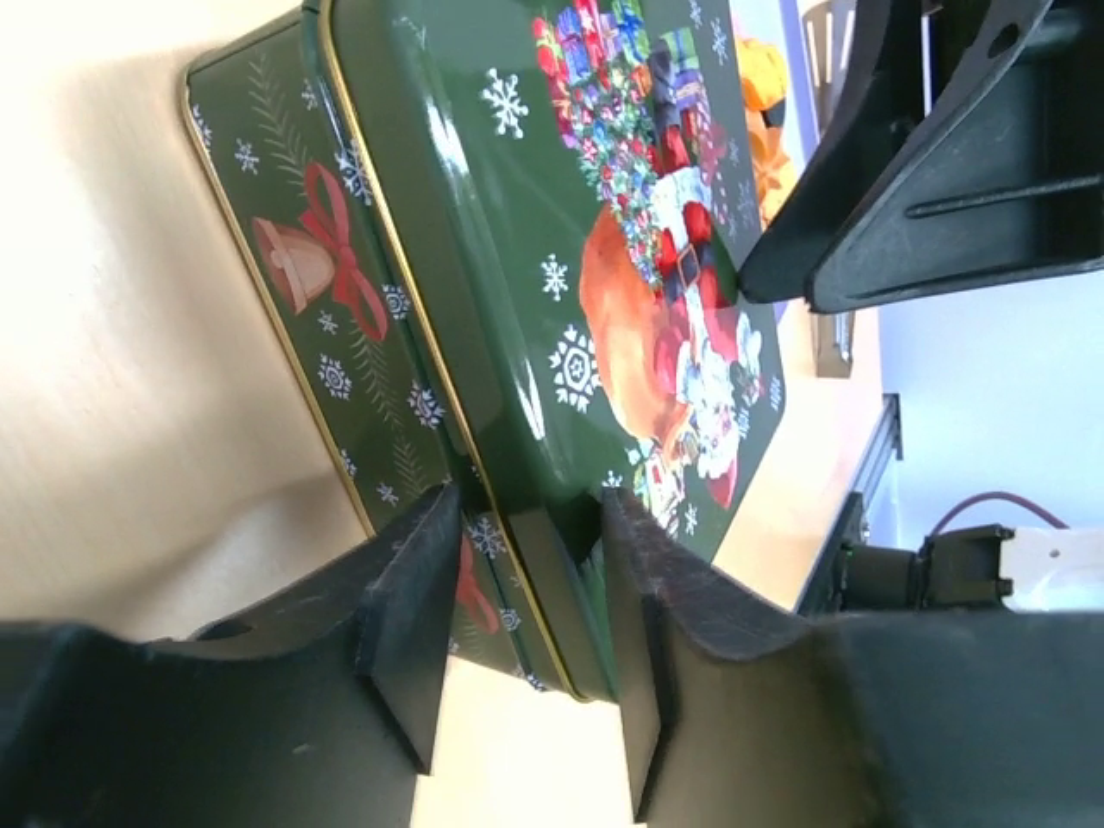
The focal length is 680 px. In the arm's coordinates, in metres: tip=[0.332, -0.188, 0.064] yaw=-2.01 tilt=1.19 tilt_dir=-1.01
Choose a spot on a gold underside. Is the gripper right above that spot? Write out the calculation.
Gold underside: at (328, 43)
Going straight down, the gripper lands at: (530, 497)
Gap right in the image ≈ -0.049 m
Gap up in the image ≈ 0.080 m
Image right, in the arm's axes = (cos(yaw), sin(yaw)) = (cos(-2.01), sin(-2.01)) = (-0.425, -0.905)
Image up, in the arm's axes = (-sin(yaw), cos(yaw)) = (0.905, -0.425)
Move = gap right · image right + gap up · image up = -0.049 · (-0.425, -0.905) + 0.080 · (0.905, -0.425) = (0.093, 0.010) m
New position = tip + move = (0.332, -0.188) + (0.093, 0.010) = (0.425, -0.178) m
Distance to move = √(0.093² + 0.010²) = 0.094 m
Lined up (within 0.02 m)? 0.094 ≥ 0.02, so no
